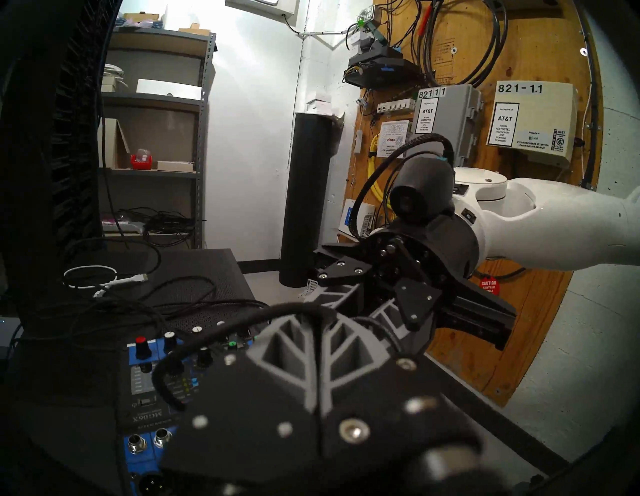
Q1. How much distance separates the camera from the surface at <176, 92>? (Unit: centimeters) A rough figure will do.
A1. Around 112 centimeters.

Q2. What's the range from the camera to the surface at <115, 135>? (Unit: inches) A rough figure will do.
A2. The depth is 40 inches.

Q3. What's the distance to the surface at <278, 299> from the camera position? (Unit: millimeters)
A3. Maybe 1665 millimeters.

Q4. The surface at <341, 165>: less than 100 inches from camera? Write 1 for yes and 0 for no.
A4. 1

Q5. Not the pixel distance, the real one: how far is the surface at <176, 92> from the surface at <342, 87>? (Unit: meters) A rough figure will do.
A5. About 1.03 meters, straight-line.

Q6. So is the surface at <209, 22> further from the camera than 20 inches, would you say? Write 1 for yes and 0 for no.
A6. 1

